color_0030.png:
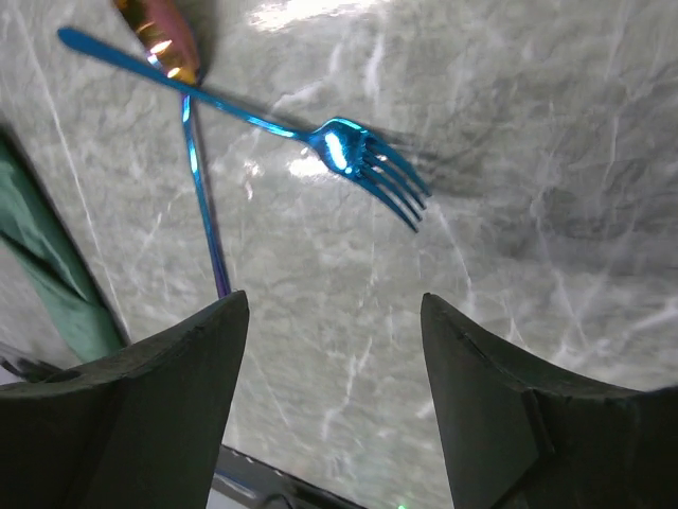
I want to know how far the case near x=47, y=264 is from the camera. In camera coordinates, the case near x=47, y=264 has a depth of 35.7 centimetres.
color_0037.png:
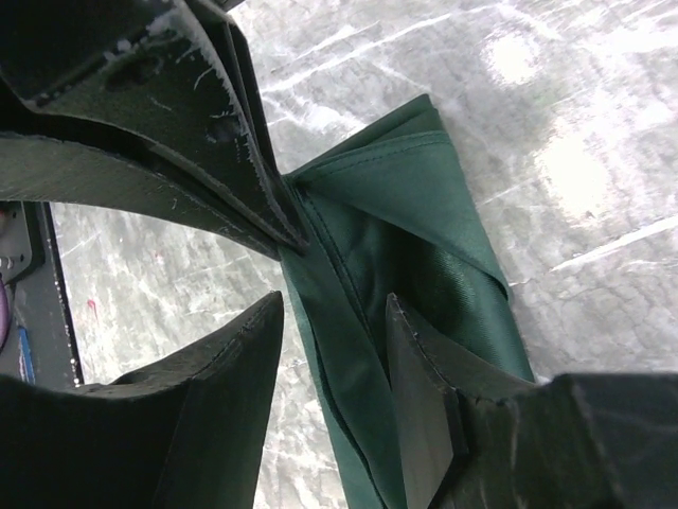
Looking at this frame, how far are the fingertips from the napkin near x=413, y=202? The Euclidean distance from the gripper fingertips to the napkin near x=413, y=202 is 5.4 centimetres.
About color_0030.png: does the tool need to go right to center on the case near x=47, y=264 no
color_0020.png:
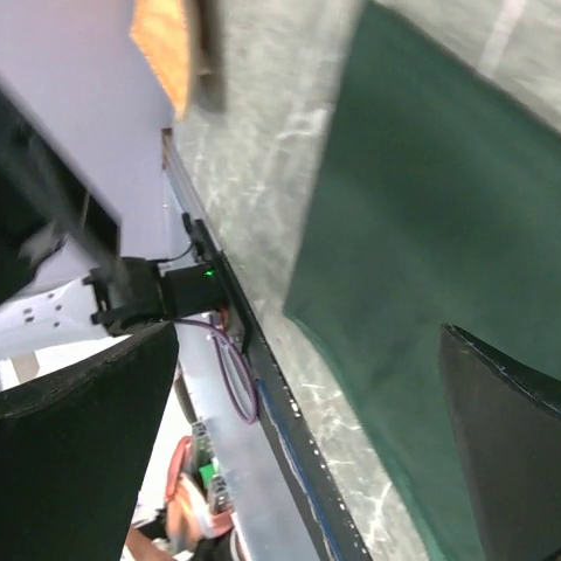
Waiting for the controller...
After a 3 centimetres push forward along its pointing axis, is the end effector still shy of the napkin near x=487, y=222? yes
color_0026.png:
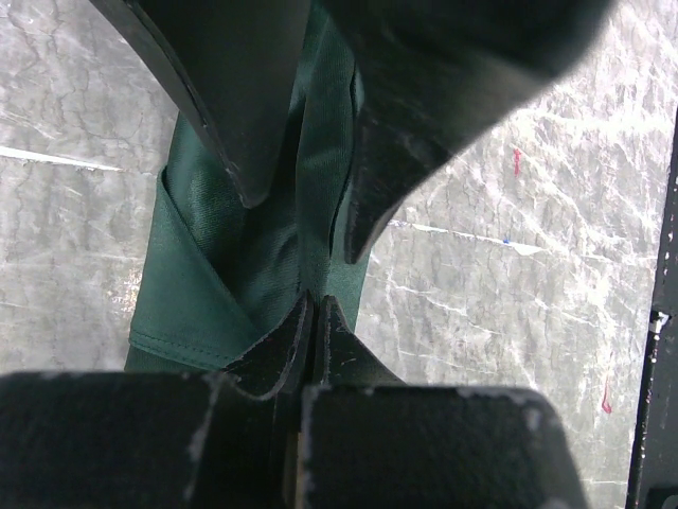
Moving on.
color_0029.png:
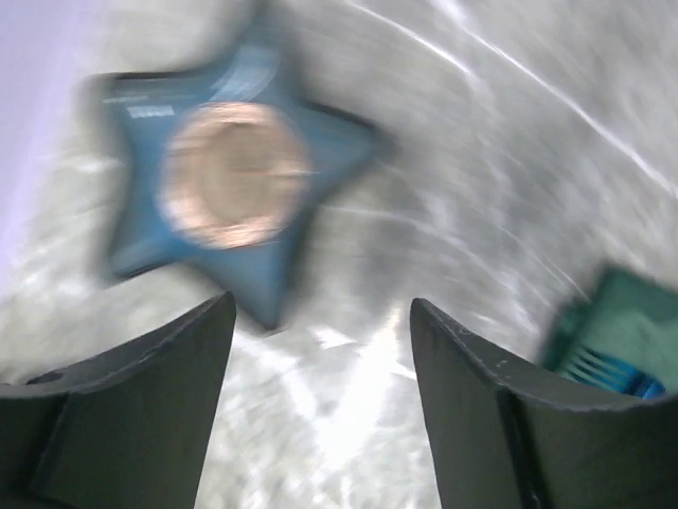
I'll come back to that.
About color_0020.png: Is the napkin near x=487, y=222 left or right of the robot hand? To grasp the napkin near x=487, y=222, the jaws have to slide right.
